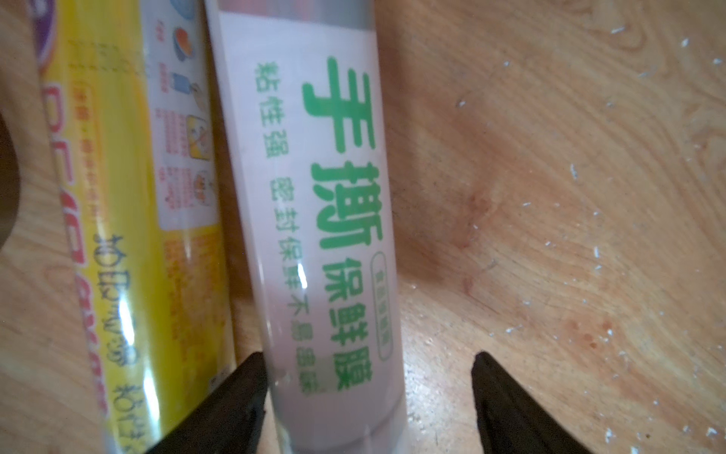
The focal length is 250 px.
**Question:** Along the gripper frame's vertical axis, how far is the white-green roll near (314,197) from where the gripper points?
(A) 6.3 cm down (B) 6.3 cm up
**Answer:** B

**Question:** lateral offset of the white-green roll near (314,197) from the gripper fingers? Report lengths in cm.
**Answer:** 1.3 cm to the left

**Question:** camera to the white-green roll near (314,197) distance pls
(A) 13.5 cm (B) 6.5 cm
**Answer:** B

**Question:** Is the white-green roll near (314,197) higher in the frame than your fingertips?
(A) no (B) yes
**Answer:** B

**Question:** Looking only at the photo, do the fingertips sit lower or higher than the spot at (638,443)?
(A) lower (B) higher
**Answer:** B

